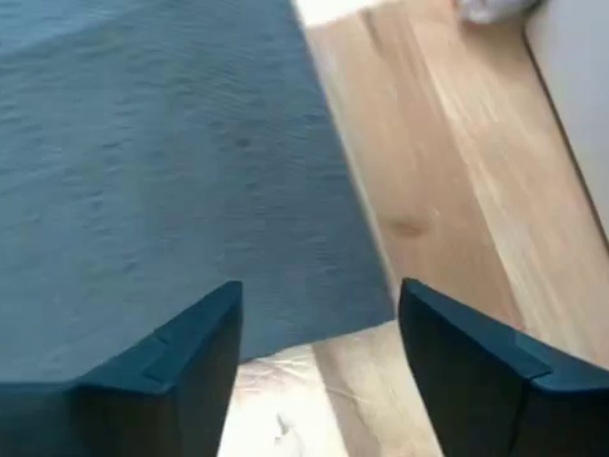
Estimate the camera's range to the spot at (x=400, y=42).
About 7.2 in

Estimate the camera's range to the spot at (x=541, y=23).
About 6.5 in

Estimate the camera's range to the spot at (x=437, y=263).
About 6.9 in

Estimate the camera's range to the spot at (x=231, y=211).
About 7.0 in

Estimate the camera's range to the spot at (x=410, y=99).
About 7.1 in

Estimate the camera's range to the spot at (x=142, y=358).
About 2.5 in

